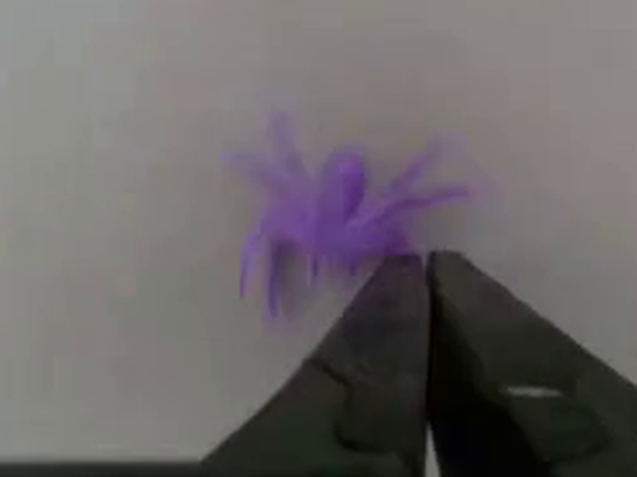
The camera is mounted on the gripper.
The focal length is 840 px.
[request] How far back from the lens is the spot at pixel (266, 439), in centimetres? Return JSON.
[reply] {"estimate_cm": 6.3}
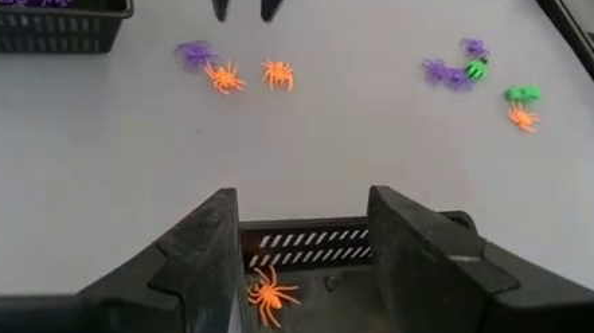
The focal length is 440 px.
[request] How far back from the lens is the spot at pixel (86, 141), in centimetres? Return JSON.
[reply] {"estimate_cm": 26.6}
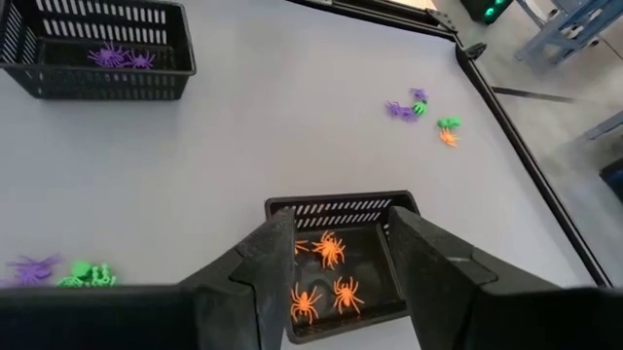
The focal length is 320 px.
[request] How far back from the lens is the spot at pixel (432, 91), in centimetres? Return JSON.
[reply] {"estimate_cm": 50.6}
